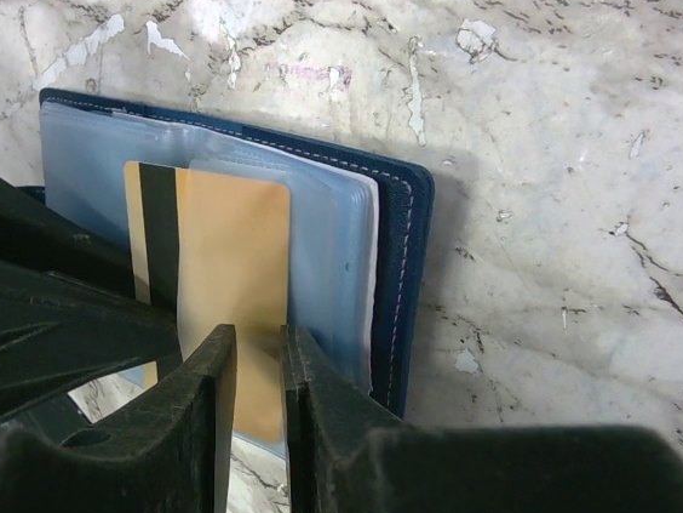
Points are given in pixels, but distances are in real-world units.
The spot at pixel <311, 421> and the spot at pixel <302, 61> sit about 94mm from each other.
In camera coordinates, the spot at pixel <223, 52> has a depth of 148mm.
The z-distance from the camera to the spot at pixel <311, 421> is 81mm.
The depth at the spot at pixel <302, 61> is 136mm.
